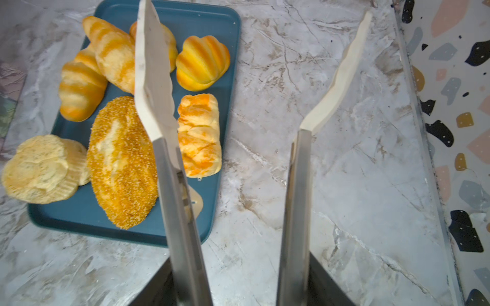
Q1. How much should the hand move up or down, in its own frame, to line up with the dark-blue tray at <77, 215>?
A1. 0.102 m down

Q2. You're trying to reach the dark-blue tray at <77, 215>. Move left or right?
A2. Left

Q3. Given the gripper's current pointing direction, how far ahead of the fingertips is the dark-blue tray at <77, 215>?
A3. 0.125 m

